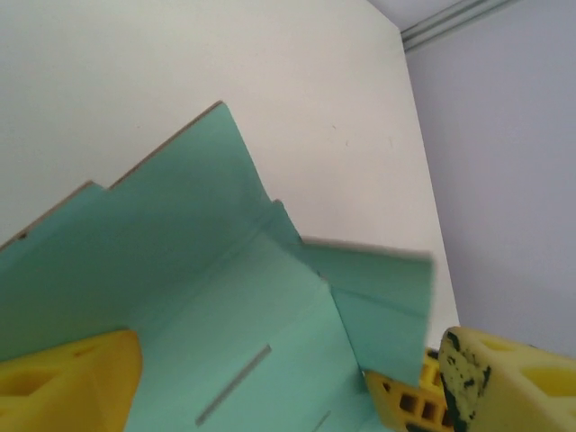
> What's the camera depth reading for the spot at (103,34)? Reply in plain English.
From the look of it, the spot at (103,34) is 20.5 centimeters from the camera.
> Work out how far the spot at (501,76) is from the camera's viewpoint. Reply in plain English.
The z-distance from the camera to the spot at (501,76) is 60.5 centimeters.
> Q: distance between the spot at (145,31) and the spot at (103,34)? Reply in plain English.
The actual distance between the spot at (145,31) and the spot at (103,34) is close to 3.2 centimeters.
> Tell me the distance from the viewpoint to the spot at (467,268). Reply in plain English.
The distance from the camera to the spot at (467,268) is 64.1 centimeters.
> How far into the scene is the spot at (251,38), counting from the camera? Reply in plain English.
Along the camera's viewing axis, the spot at (251,38) is 31.5 centimeters out.
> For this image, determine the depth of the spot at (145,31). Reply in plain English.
The distance from the camera to the spot at (145,31) is 22.8 centimeters.
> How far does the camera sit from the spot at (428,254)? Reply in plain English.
In camera coordinates, the spot at (428,254) has a depth of 57.5 centimeters.
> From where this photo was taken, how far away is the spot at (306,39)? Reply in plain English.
The estimated depth of the spot at (306,39) from the camera is 39.2 centimeters.
